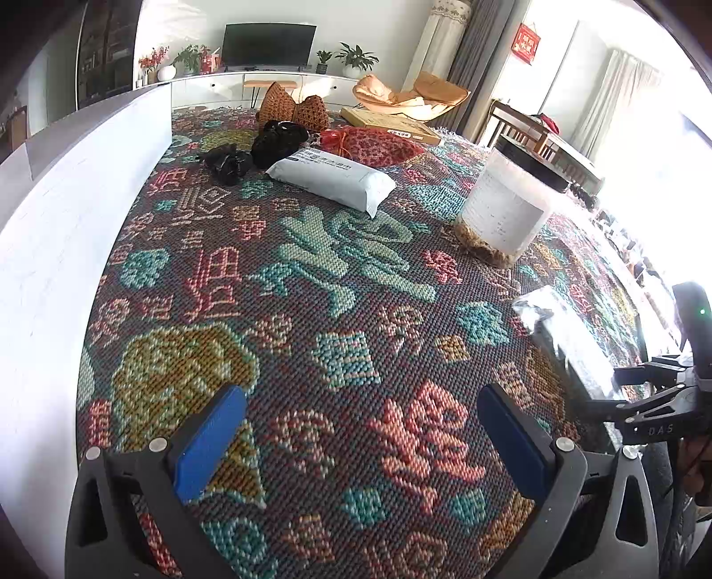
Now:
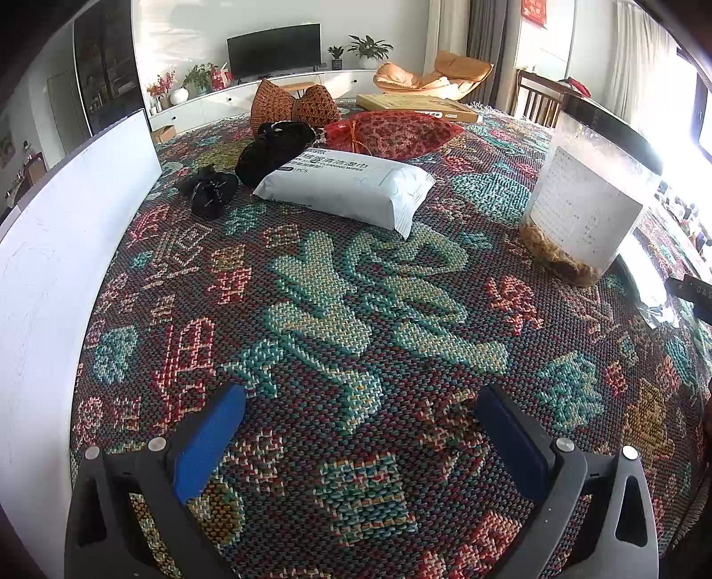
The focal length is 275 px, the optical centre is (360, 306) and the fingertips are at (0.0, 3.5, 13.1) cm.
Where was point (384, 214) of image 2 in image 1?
[360, 201]
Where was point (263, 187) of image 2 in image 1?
[273, 169]
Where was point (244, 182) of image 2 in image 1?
[256, 163]
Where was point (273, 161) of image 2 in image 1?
[281, 151]
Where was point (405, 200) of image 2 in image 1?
[374, 194]
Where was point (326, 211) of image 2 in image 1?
[318, 194]
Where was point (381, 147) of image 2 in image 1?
[360, 155]
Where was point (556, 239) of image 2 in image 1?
[477, 231]
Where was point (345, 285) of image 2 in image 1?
[332, 239]
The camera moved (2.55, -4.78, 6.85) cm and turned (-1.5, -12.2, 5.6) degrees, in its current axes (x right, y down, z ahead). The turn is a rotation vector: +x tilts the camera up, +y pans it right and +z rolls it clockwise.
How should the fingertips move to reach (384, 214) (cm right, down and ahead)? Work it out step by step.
Match in image 1: (360, 201)
Lens distortion: too large to triangulate
Estimated depth: about 16.2 cm
Right of the camera: about 1.5 cm
Down from the camera: about -5.6 cm
From the fingertips = (right, down, depth) - fingertips = (1.5, -5.6, 16.2) - (0.0, 3.5, 13.1) = (1.5, -9.1, 3.1) cm
Between the fingers? no
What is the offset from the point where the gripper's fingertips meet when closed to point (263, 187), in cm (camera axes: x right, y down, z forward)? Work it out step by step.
Match in image 1: (273, 169)
Lens distortion: too large to triangulate
Estimated depth: about 18.1 cm
Right of the camera: about -7.2 cm
Down from the camera: about -8.8 cm
From the fingertips = (right, down, depth) - fingertips = (-7.2, -8.8, 18.1) - (0.0, 3.5, 13.1) = (-7.2, -12.3, 5.0) cm
Between the fingers? no
